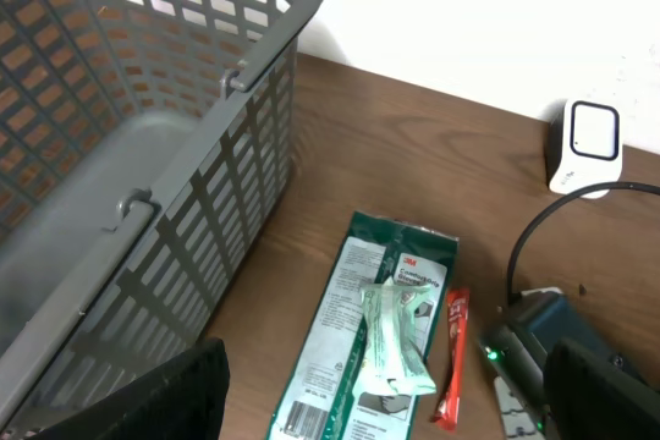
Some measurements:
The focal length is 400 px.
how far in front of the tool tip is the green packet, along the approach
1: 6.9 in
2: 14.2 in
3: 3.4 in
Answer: 2
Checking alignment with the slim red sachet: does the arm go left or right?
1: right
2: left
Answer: 1
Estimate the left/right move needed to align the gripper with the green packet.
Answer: 0.3 in right.
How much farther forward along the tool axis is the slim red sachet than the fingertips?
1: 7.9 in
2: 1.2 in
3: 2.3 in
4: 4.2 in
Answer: 1
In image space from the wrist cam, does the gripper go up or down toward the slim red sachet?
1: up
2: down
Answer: 2
